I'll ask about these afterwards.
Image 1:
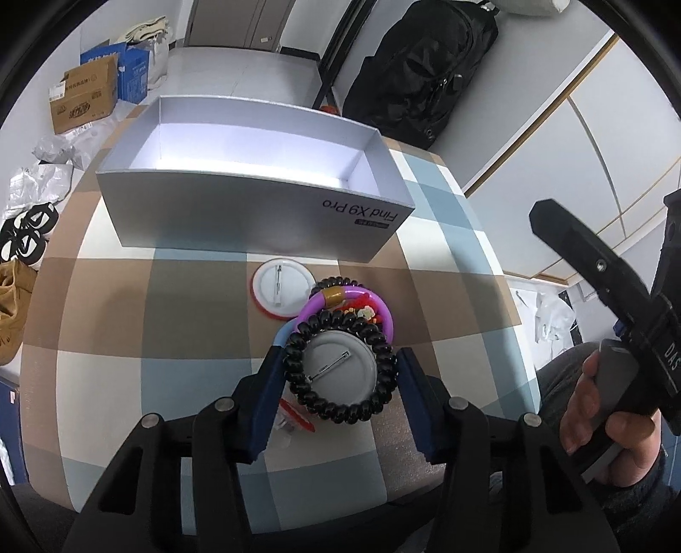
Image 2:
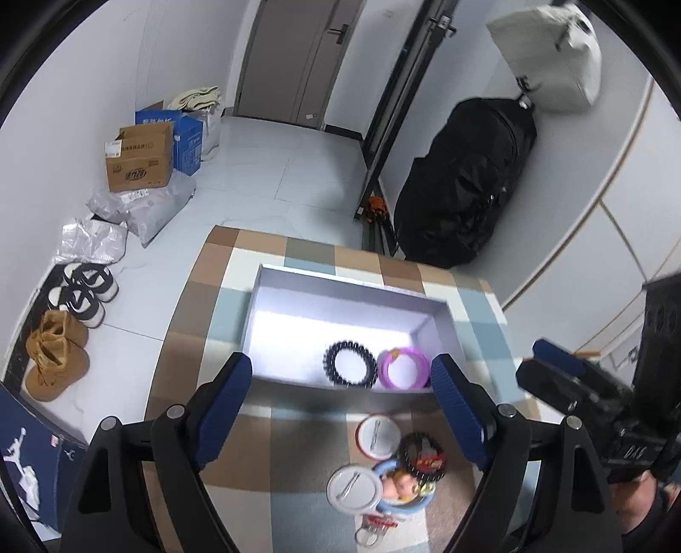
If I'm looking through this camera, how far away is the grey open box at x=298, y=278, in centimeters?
21.6 centimeters

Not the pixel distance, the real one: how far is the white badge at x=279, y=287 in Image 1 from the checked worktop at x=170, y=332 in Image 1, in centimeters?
7.1 centimeters

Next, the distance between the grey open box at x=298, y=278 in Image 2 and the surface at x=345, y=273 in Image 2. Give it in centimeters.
11.2 centimeters

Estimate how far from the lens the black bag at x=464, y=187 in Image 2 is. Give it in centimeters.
44.5 centimeters

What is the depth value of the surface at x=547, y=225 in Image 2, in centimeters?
37.1 centimeters

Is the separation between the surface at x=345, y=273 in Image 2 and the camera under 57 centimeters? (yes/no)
yes

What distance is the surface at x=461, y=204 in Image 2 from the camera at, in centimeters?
46.7 centimeters

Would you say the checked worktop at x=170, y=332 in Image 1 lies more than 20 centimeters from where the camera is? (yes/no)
no

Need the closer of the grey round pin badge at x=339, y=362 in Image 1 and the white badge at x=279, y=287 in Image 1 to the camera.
the grey round pin badge

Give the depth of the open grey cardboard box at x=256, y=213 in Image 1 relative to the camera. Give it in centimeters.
13.0 centimeters

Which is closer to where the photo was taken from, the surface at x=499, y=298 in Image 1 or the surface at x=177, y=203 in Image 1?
the surface at x=177, y=203 in Image 1

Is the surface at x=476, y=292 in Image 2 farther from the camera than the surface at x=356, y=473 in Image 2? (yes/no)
yes

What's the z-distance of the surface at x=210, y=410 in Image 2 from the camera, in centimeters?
6.9 centimeters

